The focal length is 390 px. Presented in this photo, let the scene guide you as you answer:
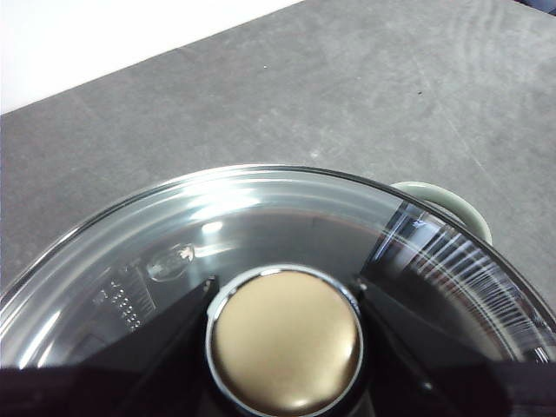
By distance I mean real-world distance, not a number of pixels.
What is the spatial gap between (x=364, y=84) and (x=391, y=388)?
0.484 metres

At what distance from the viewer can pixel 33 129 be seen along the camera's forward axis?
451 mm

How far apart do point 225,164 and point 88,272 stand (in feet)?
0.907

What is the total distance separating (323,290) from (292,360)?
0.020 m

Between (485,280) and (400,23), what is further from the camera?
(400,23)

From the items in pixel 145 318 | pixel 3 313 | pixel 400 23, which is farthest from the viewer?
pixel 400 23

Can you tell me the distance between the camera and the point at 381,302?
0.357 ft

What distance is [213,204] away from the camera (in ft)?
0.591

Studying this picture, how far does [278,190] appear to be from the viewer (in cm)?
18.4

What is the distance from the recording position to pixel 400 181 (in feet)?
1.374

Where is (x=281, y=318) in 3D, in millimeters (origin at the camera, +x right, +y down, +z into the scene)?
(-1, 28, 99)

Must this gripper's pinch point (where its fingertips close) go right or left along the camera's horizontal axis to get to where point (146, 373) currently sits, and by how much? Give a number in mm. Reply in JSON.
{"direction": "left", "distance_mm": 28}

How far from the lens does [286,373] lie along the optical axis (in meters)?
0.092

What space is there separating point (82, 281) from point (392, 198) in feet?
0.442

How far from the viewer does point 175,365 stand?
0.320 ft

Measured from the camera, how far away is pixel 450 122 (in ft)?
1.587

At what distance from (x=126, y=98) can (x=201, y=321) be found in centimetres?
44.9

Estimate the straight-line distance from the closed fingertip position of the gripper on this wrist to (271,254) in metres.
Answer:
0.049

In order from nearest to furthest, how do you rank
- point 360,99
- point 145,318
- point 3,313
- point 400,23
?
point 3,313 < point 145,318 < point 360,99 < point 400,23

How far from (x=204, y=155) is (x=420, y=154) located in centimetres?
24.1

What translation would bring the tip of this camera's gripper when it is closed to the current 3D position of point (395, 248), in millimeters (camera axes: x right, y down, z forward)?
(49, -10, 41)

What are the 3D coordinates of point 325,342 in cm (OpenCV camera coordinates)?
(1.0, 3.3, 9.6)

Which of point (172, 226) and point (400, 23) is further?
point (400, 23)

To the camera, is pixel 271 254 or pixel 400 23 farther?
pixel 400 23

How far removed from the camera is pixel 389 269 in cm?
17.4

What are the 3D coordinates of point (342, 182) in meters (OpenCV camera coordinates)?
(0.027, -0.013, 0.184)

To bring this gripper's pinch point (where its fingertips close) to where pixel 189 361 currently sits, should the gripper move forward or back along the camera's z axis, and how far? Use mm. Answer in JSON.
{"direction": "back", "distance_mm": 25}
